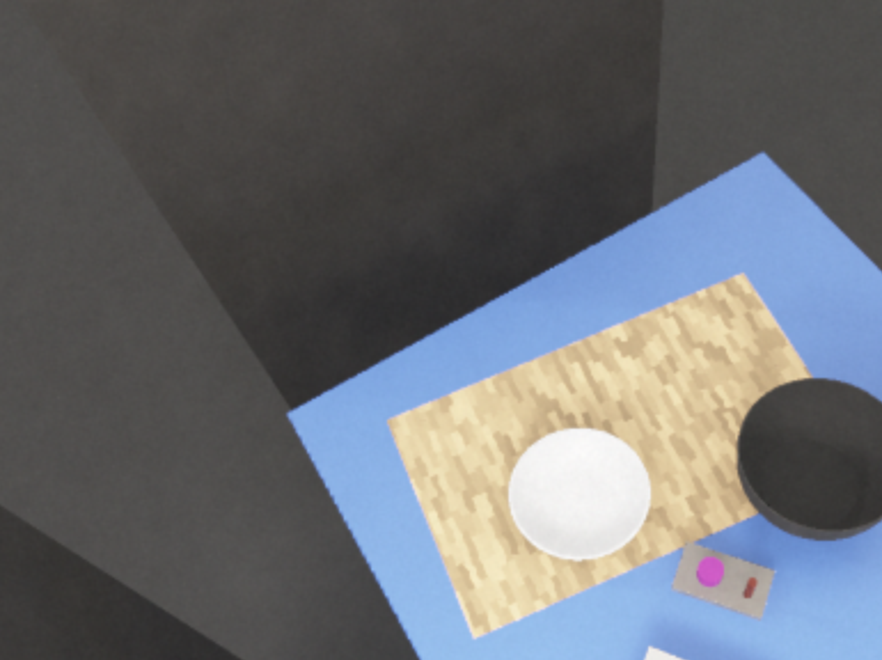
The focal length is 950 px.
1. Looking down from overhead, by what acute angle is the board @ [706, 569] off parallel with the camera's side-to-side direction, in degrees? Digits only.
24
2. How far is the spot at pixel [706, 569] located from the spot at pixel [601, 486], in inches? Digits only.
5.6
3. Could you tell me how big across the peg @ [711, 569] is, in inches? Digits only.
1.0
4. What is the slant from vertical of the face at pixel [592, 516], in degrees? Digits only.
90
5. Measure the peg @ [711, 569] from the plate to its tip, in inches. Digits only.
0.7
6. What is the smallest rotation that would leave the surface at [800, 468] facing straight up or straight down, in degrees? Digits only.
0
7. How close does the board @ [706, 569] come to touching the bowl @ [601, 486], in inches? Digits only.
2.0
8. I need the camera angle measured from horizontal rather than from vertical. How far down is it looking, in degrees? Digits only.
57
